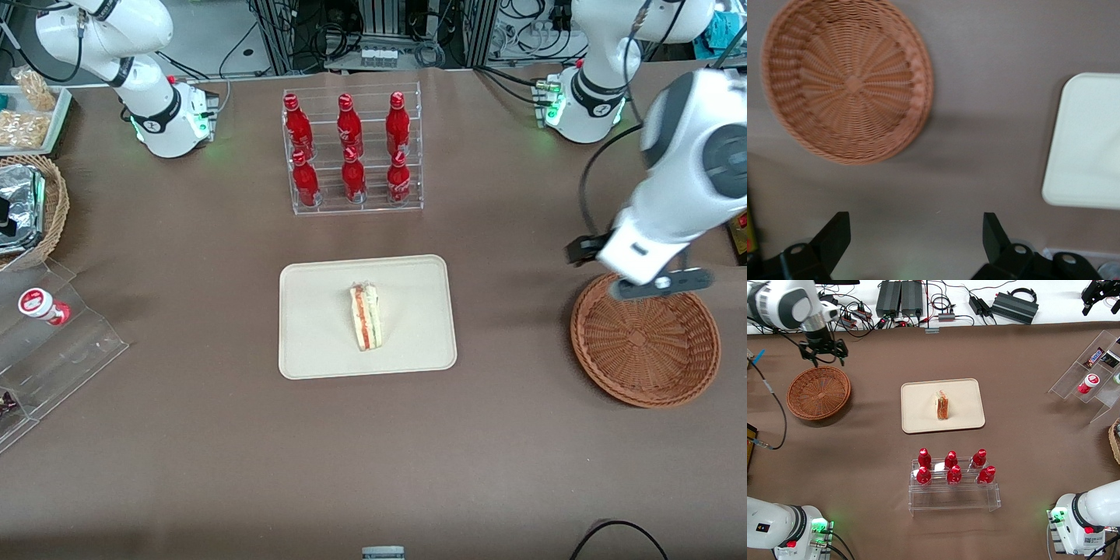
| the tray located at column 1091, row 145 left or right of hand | right |
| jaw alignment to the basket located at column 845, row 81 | 0.154 m to the left, then 0.123 m up |
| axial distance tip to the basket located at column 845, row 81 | 0.285 m |
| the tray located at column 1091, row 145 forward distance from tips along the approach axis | 0.280 m |
